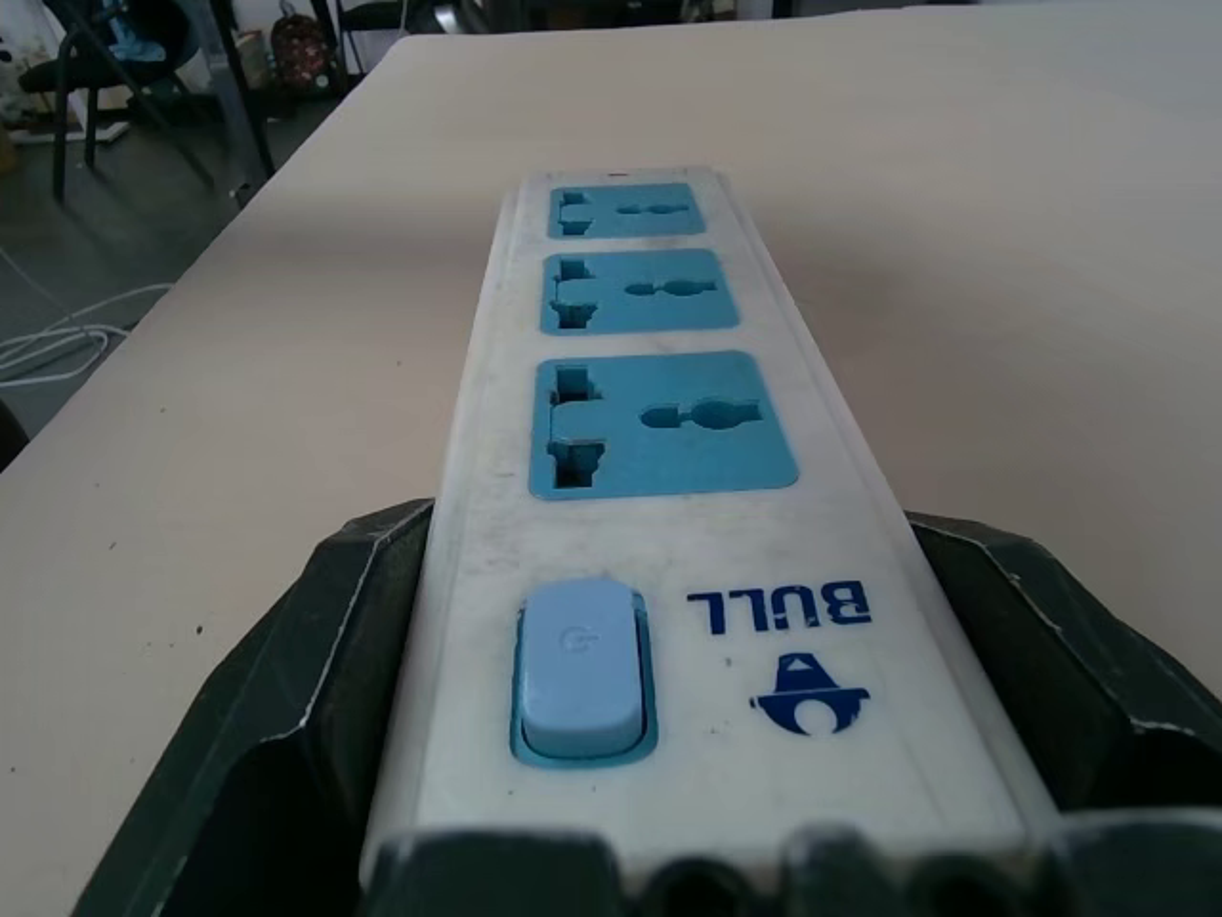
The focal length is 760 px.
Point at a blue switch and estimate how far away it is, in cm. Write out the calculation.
Pixel: (579, 650)
Endpoints: (581, 579), (581, 757)
Size in pixels = 757 - 579 = 178 px
Actual size ≈ 1.7 cm
Distance = focal length · actual size / size in pixels = 760 · 1.7 / 178 = 7.3 cm
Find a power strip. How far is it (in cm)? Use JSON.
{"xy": [736, 667], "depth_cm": 7.0}
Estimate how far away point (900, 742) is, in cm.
6.4
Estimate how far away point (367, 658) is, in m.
0.068
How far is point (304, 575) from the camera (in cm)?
7.4
